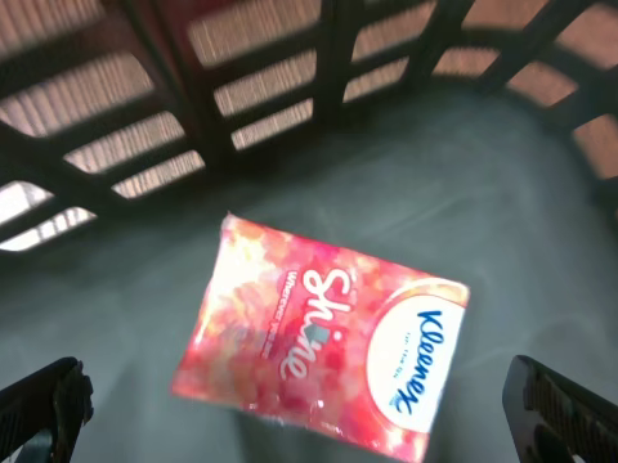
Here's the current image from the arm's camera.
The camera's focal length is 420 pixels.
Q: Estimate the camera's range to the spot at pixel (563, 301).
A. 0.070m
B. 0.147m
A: B.
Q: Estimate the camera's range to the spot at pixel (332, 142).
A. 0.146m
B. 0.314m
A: A.
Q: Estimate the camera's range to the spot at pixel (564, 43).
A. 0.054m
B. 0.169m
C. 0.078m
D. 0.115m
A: D.
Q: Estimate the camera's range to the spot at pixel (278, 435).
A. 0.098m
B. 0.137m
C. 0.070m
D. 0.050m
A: B.
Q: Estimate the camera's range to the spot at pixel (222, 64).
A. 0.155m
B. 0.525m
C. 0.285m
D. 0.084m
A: D.
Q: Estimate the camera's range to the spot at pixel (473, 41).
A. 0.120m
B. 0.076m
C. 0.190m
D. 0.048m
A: A.
